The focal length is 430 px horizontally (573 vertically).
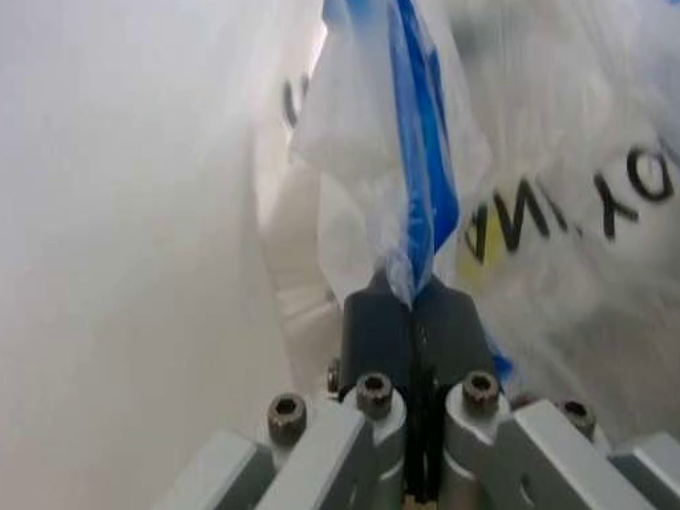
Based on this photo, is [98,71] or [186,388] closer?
[98,71]

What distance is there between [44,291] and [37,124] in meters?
0.110

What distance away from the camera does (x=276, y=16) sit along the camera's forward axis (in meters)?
0.374

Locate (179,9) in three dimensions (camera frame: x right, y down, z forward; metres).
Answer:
(-0.124, -0.142, 0.348)

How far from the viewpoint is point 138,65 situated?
1.151 feet

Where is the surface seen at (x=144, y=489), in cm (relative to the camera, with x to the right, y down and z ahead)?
(-22.3, 20.1, 49.3)

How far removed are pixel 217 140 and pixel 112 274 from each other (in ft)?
0.433

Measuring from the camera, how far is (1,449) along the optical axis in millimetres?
419

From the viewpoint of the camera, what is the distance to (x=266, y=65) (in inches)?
15.10

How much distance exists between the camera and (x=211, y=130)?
0.387 metres

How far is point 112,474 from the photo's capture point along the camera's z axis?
1.547 feet

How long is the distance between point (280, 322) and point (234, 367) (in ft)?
0.209

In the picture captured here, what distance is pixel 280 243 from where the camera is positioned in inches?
15.88

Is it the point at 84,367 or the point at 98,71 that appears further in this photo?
the point at 84,367

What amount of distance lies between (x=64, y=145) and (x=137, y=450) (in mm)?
254

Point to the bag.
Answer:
(420, 173)

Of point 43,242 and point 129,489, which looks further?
point 129,489

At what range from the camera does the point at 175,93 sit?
367mm
